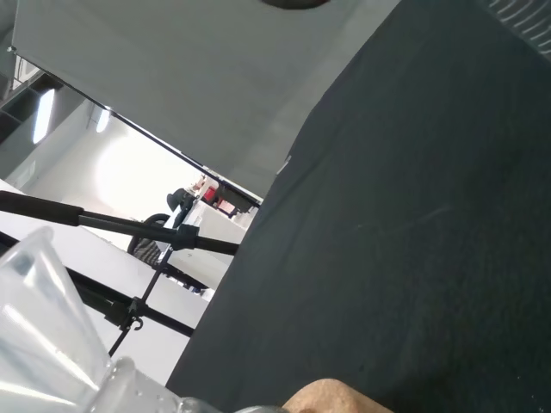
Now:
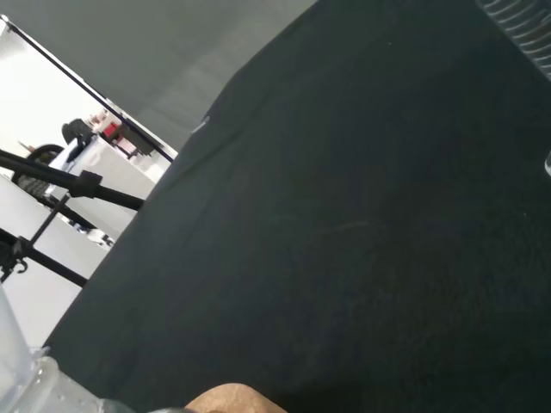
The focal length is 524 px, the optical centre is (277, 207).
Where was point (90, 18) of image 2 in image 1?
[178, 92]
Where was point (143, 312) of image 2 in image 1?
[243, 344]
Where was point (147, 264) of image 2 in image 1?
[245, 299]
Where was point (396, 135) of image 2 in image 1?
[470, 115]
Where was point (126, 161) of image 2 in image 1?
[227, 219]
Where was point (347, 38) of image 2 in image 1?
[412, 44]
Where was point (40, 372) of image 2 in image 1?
[115, 369]
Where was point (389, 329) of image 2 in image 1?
[484, 305]
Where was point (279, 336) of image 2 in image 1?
[371, 338]
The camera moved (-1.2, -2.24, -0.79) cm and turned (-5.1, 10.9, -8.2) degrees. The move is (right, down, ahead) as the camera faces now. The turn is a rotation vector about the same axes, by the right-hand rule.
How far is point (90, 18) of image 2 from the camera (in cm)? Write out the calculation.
Match in image 1: (178, 92)
Lens distortion: small
Corrected for the turn = (178, 92) rotated by (5.1, -10.9, 8.2) degrees = (89, 13)
Disparity in y = 13 - 18 = -5 px, too small to triangulate
Estimated depth ≈ 189.7 cm
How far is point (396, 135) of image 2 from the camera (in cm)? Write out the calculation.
Match in image 1: (470, 115)
Lens distortion: small
Corrected for the turn = (470, 115) rotated by (5.1, -10.9, 8.2) degrees = (379, 93)
Disparity in y = 93 - 135 = -42 px
Pixels from centre = 93 - 207 = -114 px
Depth = (focal length × move down - pixels from centre × move ahead) / disparity = (524 × (-2.24) - (-114) × (-0.79)) / (-42) = (-1173.76 - 90.06) / (-42) = -1263.82 / (-42) = 30.1 cm
